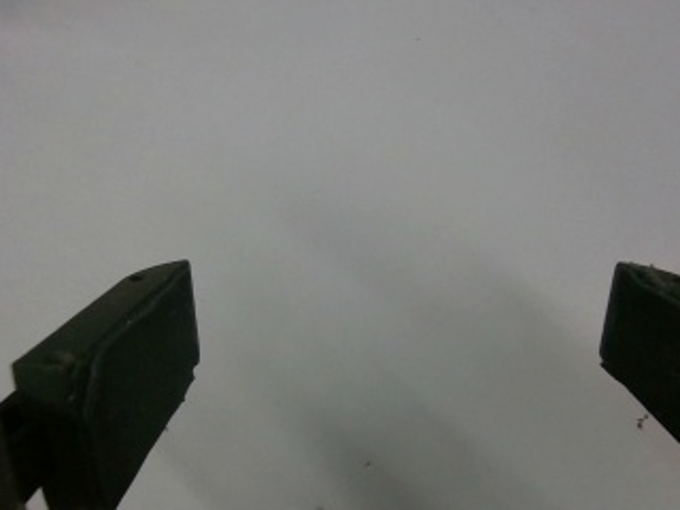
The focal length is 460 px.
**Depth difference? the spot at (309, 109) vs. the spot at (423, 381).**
approximately 5.9 centimetres

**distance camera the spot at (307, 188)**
approximately 18.2 centimetres

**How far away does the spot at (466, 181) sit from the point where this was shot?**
approximately 18.3 centimetres

